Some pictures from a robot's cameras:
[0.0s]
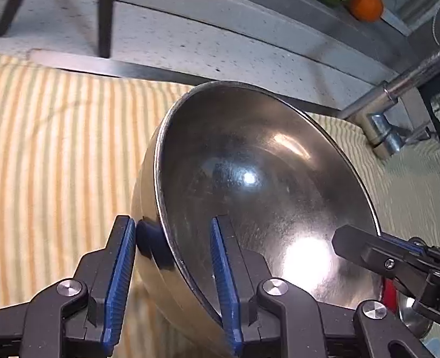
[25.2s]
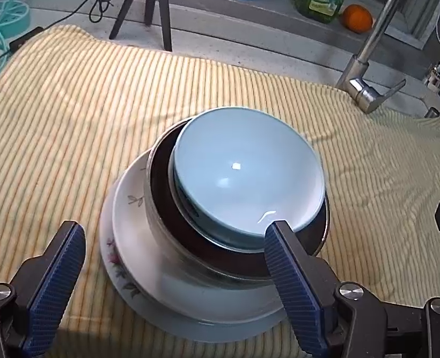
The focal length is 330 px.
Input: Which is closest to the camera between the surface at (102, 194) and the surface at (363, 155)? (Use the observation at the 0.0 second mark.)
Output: surface at (102, 194)
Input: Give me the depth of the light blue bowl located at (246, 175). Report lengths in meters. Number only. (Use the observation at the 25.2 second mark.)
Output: 0.223
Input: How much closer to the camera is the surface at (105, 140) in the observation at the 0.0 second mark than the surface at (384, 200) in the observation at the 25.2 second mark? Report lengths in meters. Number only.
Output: 0.201
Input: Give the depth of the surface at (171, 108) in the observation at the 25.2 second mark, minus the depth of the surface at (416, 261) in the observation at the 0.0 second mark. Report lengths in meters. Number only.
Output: 0.272
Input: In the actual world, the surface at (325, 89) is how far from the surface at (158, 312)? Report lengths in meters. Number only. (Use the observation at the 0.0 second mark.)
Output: 0.409
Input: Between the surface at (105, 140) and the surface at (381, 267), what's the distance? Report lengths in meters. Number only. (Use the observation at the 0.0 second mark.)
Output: 0.193
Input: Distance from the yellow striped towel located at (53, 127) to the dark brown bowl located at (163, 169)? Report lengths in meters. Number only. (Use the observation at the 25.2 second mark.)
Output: 0.201
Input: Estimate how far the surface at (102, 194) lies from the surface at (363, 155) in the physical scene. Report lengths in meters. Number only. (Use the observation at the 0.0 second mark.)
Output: 0.334
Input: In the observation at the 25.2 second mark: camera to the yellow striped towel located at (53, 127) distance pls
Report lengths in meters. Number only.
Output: 0.340
